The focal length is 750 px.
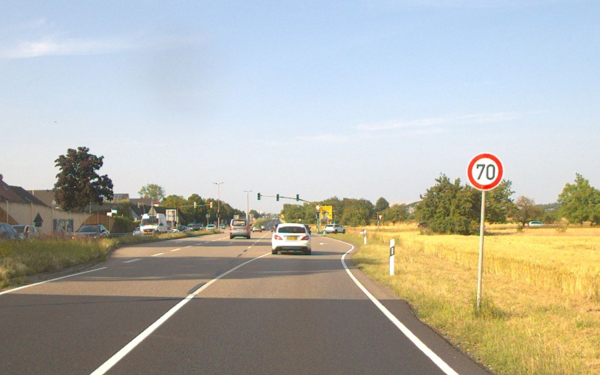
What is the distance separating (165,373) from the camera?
7.55m

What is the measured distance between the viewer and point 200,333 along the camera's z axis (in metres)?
10.2

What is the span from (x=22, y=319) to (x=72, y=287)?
5.31m

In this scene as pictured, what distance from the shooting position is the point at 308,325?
1105 centimetres

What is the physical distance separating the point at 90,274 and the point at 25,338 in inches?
459

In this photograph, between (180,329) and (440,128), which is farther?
(440,128)

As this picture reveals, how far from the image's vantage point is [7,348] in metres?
8.84

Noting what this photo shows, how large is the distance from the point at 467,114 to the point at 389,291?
548cm

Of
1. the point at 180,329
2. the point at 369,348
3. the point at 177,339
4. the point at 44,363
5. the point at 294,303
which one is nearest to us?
the point at 44,363

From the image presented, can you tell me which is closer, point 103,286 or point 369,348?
point 369,348

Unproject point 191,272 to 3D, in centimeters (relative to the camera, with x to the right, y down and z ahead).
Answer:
(-332, 246, 2292)

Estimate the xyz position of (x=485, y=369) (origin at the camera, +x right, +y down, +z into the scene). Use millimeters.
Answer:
(1964, 1834, 7850)

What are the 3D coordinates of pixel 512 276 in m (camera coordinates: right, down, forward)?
(6.43, 2.57, 22.61)

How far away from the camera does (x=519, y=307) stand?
1359cm

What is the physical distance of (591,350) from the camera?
874 centimetres

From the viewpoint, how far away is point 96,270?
2252 centimetres

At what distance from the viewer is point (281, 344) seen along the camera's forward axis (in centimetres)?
945

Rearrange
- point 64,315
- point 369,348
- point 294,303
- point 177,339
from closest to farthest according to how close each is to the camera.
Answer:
point 369,348 < point 177,339 < point 64,315 < point 294,303

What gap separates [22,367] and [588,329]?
295 inches

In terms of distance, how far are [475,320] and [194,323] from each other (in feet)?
14.1

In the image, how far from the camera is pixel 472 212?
227ft

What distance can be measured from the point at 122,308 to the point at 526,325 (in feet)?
22.2

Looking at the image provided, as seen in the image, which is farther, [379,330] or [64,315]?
[64,315]
